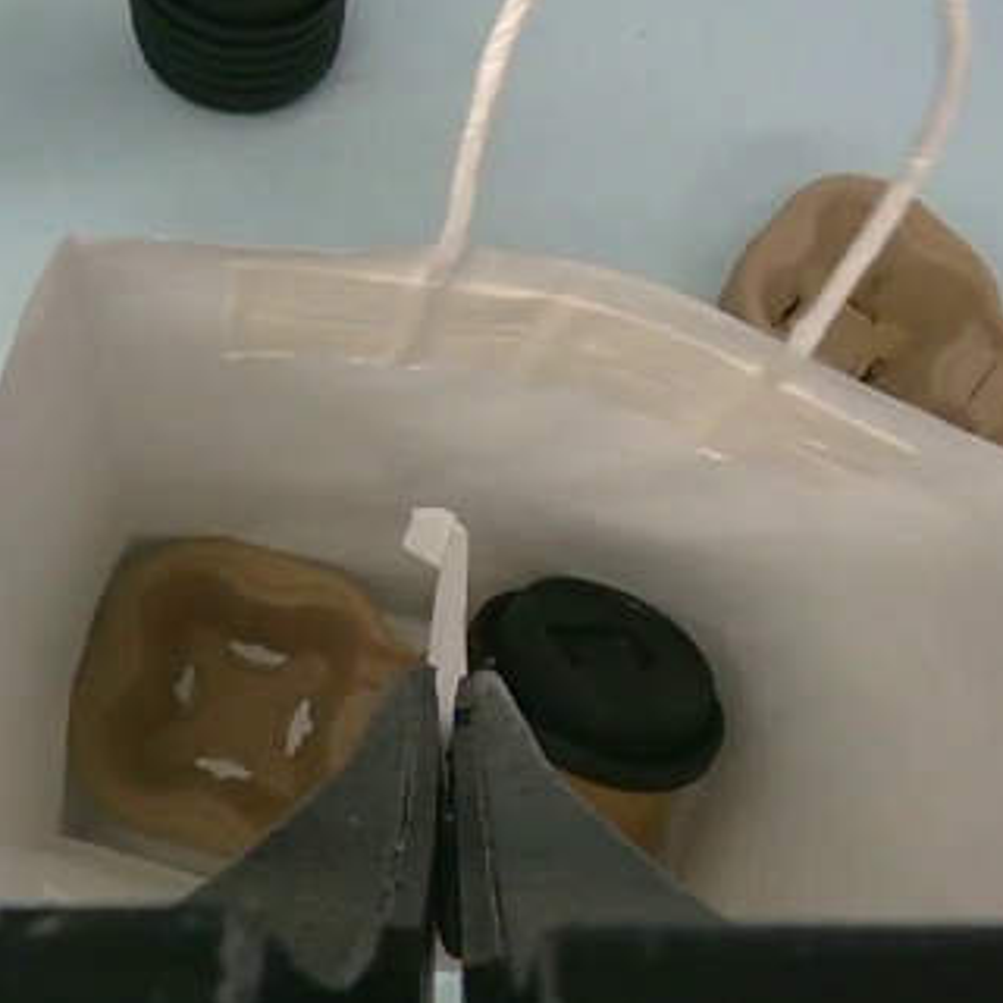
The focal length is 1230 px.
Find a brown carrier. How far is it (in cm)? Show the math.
Position in the image: (224, 687)
Endpoints: (194, 852), (277, 553)
Size in pixels = √((277 - 194)² + (852 - 553)²) = 310 px
Actual size ≈ 10.8 cm
Distance = focal length · actual size / size in pixels = 1230 · 10.8 / 310 = 42.9 cm
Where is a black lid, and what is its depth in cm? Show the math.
Position in the image: (597, 681)
Endpoints: (510, 590), (698, 778)
Size in pixels = √((698 - 510)² + (778 - 590)²) = 266 px
Actual size ≈ 8.3 cm
Distance = focal length · actual size / size in pixels = 1230 · 8.3 / 266 = 38.4 cm
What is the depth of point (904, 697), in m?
0.299
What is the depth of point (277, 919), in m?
0.075
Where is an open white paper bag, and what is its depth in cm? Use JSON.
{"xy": [850, 637], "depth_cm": 32.0}
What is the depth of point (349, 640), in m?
0.446
